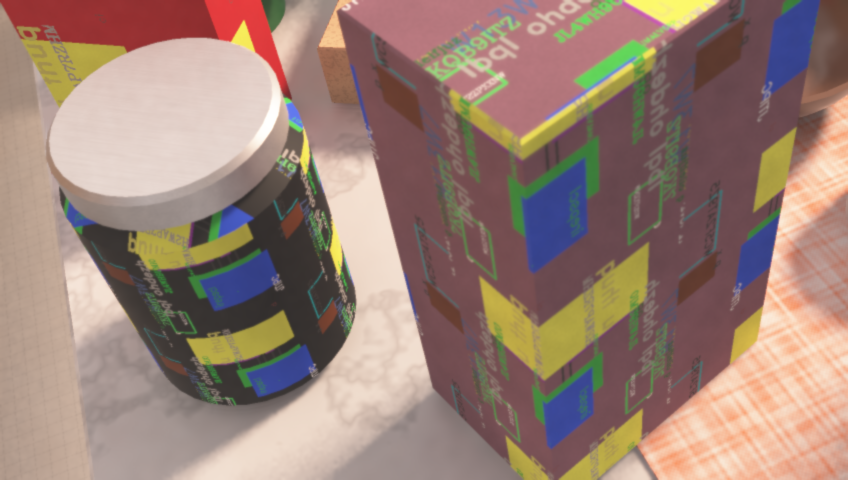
**Question:** the camera and the jar @ 206,217 more than 22 cm apart?
**Answer:** Yes.

**Question:** the camera and pixel 571,355 more than 15 cm apart?
**Answer:** Yes.

**Question:** the camera and pixel 389,35 more than 58 cm apart?
**Answer:** No.

**Question:** the camera and pixel 753,200 more than 40 cm apart?
**Answer:** No.

